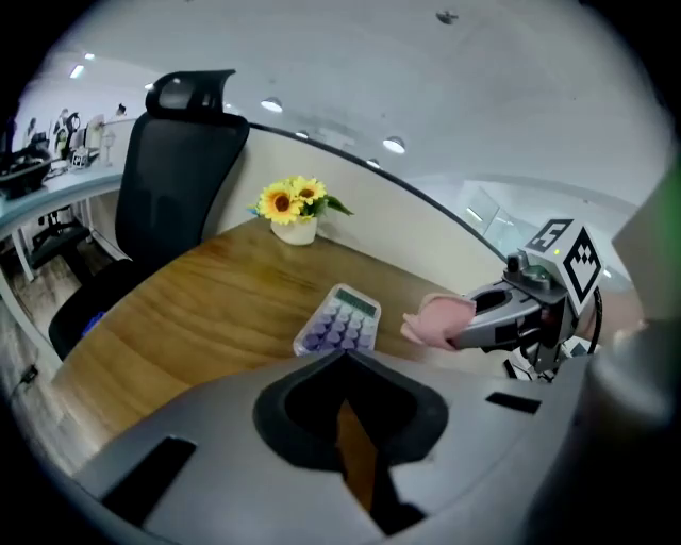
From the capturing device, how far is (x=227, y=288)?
20.8cm

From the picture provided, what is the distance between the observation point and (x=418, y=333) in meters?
0.15

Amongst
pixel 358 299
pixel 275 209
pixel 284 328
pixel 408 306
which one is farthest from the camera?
pixel 408 306

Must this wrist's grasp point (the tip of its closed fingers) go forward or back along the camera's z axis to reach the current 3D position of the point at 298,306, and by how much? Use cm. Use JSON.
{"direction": "forward", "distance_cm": 13.6}

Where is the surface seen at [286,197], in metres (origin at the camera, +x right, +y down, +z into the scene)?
(-0.128, -0.164, 0.328)

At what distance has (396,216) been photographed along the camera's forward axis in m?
0.53

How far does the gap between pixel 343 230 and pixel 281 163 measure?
0.989 feet

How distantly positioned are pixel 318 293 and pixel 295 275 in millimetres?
61

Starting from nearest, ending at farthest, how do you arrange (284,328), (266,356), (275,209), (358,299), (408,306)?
1. (266,356)
2. (284,328)
3. (358,299)
4. (275,209)
5. (408,306)

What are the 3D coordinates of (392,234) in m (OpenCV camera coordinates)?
(0.171, -0.131, 0.555)

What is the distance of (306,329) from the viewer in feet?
0.62

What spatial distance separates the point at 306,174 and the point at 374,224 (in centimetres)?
27.5

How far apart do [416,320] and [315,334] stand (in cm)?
11.4

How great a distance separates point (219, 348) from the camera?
0.458ft

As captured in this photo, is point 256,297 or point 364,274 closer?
point 256,297

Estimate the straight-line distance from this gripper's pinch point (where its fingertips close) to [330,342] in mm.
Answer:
80

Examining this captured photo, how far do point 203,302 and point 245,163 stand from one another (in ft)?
1.62

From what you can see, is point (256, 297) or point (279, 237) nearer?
point (256, 297)

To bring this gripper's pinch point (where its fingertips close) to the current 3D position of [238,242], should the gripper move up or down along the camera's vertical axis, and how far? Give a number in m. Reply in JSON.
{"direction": "up", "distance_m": 0.118}

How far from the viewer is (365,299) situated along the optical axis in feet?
0.92

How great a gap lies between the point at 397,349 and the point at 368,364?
0.646 ft

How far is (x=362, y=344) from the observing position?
0.20m

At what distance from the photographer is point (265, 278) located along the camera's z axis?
0.866ft

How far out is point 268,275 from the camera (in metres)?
0.27

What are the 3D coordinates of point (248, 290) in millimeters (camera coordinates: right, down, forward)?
(-148, 29, 225)

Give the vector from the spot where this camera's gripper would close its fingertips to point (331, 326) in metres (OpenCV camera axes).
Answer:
(-0.025, 0.019, 0.093)

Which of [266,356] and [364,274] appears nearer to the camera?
[266,356]
